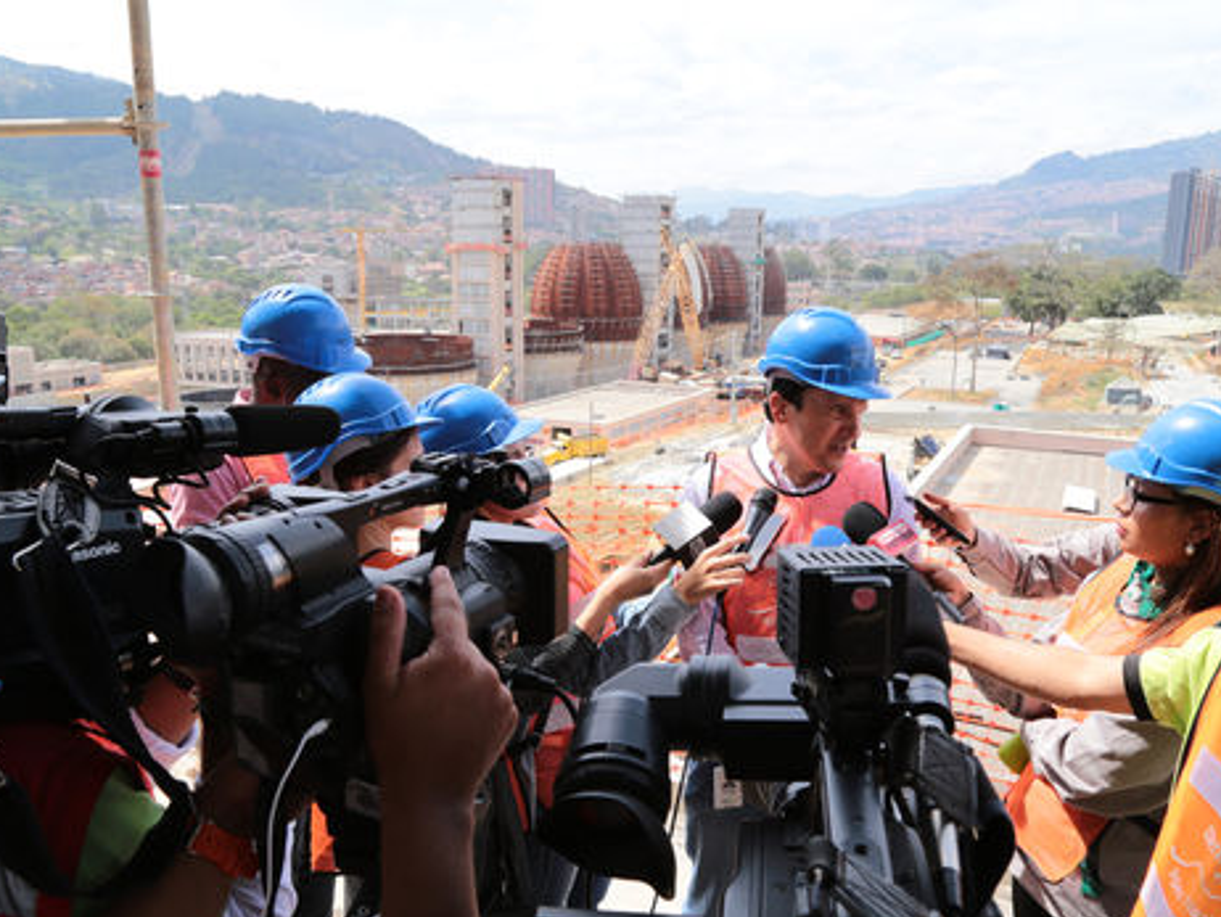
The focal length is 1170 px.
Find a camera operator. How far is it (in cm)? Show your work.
Position in the image: (278, 379)
Edge pixels: (199, 524), (323, 292)
Size in pixels = √((323 − 199)² + (524 − 292)²) = 263 px
Real size ≈ 59.7 cm
Depth = focal length × real size / size in pixels = 1170 × 59.7 / 263 = 265.6 cm
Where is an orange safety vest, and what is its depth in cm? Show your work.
Position in the image: (1108, 638)
Edge pixels: (1034, 862), (1135, 558)
Size in pixels = √((1135 − 1034)² + (862 − 558)²) = 320 px
Real size ≈ 52.6 cm
Depth = focal length × real size / size in pixels = 1170 × 52.6 / 320 = 192.3 cm
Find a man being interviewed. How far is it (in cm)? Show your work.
Position in the image: (796, 471)
Edge pixels: (733, 651), (849, 315)
Size in pixels = √((849 − 733)² + (651 − 315)²) = 355 px
Real size ≈ 72.4 cm
Depth = focal length × real size / size in pixels = 1170 × 72.4 / 355 = 238.6 cm
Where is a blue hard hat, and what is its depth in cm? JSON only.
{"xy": [1206, 455], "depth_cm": 191.4}
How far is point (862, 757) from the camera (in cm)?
117.5
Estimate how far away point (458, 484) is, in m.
1.233
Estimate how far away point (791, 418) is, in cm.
241.2
